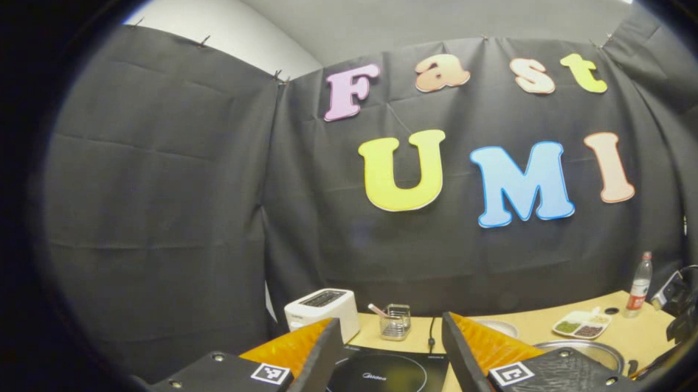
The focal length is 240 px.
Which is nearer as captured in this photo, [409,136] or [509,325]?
[509,325]

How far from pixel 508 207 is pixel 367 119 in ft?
2.364

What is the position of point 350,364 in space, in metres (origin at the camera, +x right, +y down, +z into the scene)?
(-0.019, 0.426, 0.404)

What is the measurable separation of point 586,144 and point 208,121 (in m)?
1.662

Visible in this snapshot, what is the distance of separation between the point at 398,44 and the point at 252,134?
2.077m

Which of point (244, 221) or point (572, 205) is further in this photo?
point (244, 221)

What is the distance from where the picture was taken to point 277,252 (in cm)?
104.9

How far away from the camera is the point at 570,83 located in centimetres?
57.8

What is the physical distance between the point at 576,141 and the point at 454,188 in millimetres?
580

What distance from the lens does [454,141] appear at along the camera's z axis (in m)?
0.809

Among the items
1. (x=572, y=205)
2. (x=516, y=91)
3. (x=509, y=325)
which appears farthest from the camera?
(x=516, y=91)

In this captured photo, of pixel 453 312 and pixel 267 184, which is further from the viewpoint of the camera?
pixel 267 184

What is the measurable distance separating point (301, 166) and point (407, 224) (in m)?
0.592

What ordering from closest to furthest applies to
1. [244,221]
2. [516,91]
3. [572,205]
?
[572,205] → [516,91] → [244,221]

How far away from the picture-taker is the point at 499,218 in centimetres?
69.7

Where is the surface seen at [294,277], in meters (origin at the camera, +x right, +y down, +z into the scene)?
(-0.264, 0.415, 1.004)

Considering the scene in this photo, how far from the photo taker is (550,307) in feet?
1.734

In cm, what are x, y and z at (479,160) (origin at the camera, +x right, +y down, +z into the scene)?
(46.4, -15.3, 74.9)

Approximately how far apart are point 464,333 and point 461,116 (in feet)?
3.023

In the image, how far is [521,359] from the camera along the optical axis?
6.0 centimetres

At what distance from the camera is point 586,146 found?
1.792 ft

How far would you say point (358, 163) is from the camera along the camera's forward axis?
0.973m

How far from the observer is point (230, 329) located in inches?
29.83
